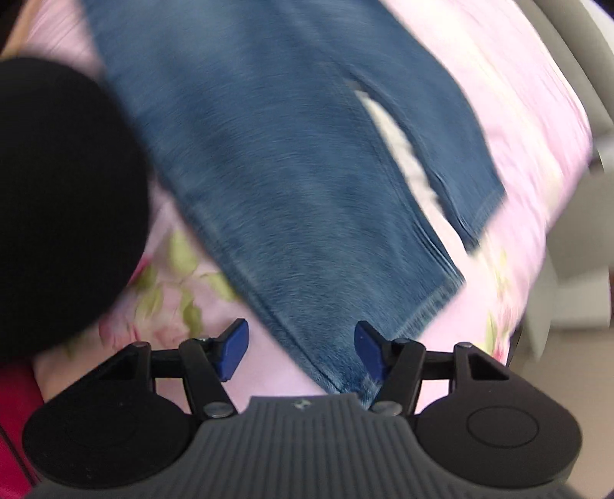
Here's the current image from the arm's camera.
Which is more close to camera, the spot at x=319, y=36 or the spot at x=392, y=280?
the spot at x=392, y=280

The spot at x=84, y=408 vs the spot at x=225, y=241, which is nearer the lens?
the spot at x=84, y=408

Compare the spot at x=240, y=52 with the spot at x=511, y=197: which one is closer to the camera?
the spot at x=240, y=52

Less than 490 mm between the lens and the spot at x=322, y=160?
yes

